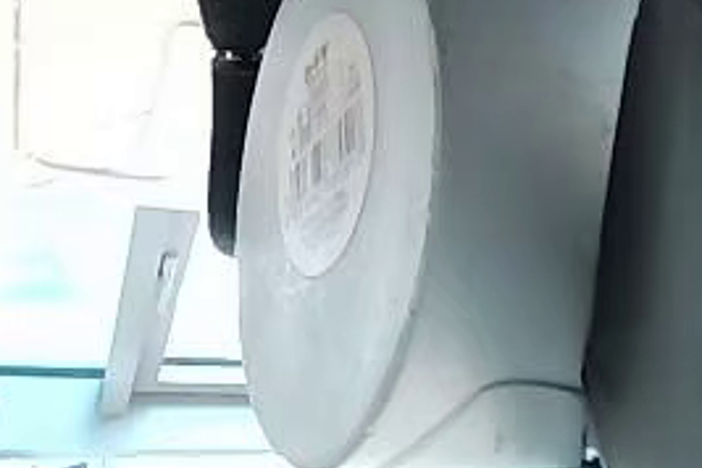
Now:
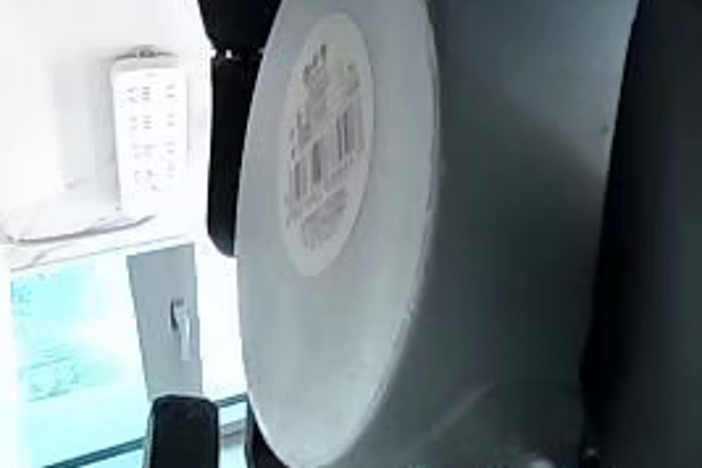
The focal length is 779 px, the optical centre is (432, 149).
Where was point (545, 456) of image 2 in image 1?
on the gripper
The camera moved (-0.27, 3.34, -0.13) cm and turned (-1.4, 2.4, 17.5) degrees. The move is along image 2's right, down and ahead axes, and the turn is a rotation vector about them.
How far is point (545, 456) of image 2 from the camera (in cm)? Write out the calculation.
Match in image 1: it moves with the camera, so can't triangulate
Depth by eye ≈ 7.1 cm
